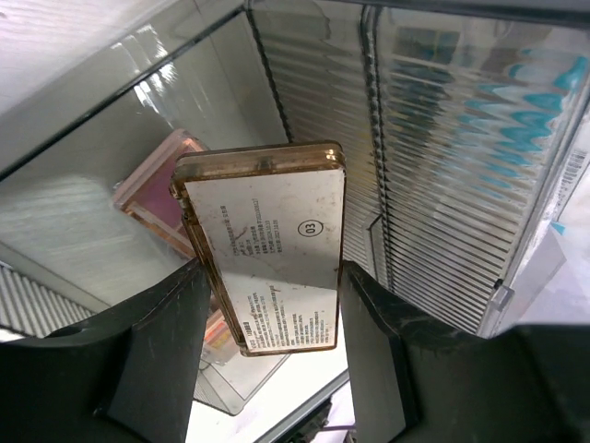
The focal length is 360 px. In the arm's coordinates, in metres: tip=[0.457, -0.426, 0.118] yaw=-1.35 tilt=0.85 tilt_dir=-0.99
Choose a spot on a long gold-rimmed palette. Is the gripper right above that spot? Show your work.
Long gold-rimmed palette: pixel (272, 240)
Going straight down, the gripper lands at: (274, 265)
Error right in the image ≈ -0.011 m
Error up in the image ≈ 0.025 m
Image right, in the arm's axes = (cos(yaw), sin(yaw)) = (cos(-1.35), sin(-1.35)) = (0.219, -0.976)
Image up, in the arm's axes = (-sin(yaw), cos(yaw)) = (0.976, 0.219)
Move = error right · image right + error up · image up = -0.011 · (0.219, -0.976) + 0.025 · (0.976, 0.219) = (0.022, 0.016) m
Target = tip + move = (0.457, -0.426) + (0.022, 0.016) = (0.479, -0.410) m
Distance to move = √(0.022² + 0.016²) = 0.027 m
Lined up (within 0.02 m)? 0.027 ≥ 0.02, so no
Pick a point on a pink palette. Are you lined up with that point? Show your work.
Pink palette: pixel (157, 189)
Going straight down, the gripper lands at: (274, 265)
Error right in the image ≈ -0.014 m
Error up in the image ≈ 0.018 m
Image right, in the arm's axes = (cos(yaw), sin(yaw)) = (cos(-1.35), sin(-1.35)) = (0.219, -0.976)
Image up, in the arm's axes = (-sin(yaw), cos(yaw)) = (0.976, 0.219)
Move = error right · image right + error up · image up = -0.014 · (0.219, -0.976) + 0.018 · (0.976, 0.219) = (0.015, 0.018) m
Target = tip + move = (0.457, -0.426) + (0.015, 0.018) = (0.472, -0.408) m
Distance to move = √(0.015² + 0.018²) = 0.023 m
Lined up (within 0.02 m)? 0.023 ≥ 0.02, so no
